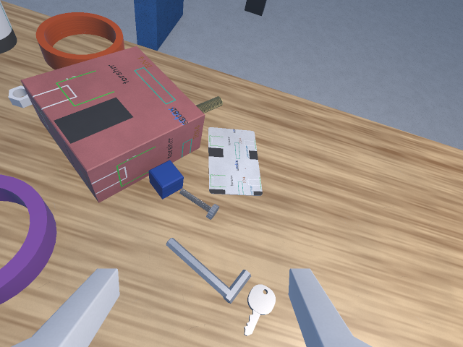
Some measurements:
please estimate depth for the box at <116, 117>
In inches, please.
9.8
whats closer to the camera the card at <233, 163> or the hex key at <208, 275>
hex key
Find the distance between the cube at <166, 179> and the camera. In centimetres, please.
25.8
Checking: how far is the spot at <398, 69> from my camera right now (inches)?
87.6
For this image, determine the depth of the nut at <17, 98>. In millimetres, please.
291
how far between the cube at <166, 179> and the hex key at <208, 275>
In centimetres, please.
8.9
